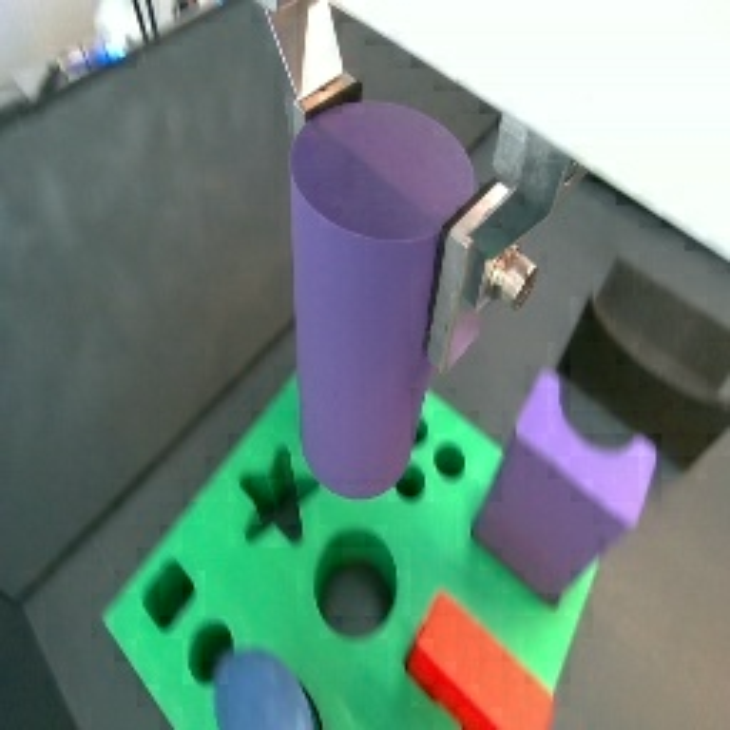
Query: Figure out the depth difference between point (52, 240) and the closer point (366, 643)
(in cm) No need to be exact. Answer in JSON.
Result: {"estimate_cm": 6}
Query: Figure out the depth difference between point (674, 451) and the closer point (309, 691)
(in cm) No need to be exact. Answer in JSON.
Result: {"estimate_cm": 11}
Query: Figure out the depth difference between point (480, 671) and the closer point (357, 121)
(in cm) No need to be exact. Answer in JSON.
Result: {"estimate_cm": 7}
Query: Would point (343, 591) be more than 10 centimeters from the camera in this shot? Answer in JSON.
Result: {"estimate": true}
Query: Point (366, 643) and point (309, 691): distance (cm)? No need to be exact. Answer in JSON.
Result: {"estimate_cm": 4}
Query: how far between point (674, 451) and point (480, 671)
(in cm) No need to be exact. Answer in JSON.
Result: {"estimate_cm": 26}
